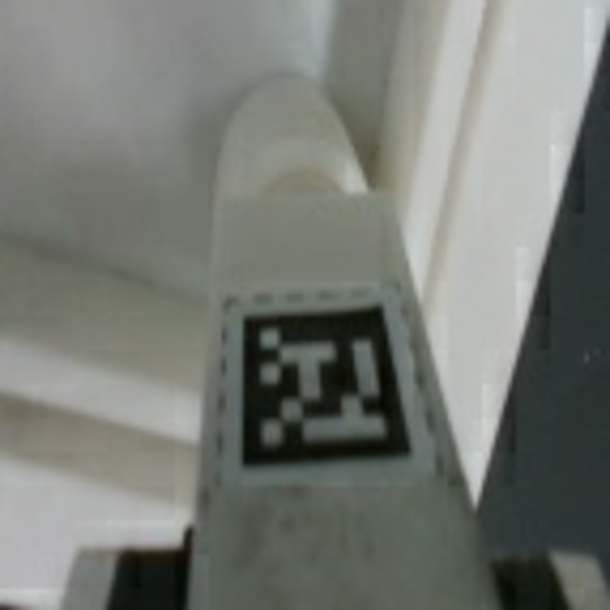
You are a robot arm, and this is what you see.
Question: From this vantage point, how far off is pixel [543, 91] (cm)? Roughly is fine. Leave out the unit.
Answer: 13

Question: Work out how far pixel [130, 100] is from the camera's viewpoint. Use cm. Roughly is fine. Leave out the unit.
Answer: 15

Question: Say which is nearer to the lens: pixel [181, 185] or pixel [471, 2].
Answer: pixel [471, 2]

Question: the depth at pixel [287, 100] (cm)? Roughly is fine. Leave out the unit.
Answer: 14

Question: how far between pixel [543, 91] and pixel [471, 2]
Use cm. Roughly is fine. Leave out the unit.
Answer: 2

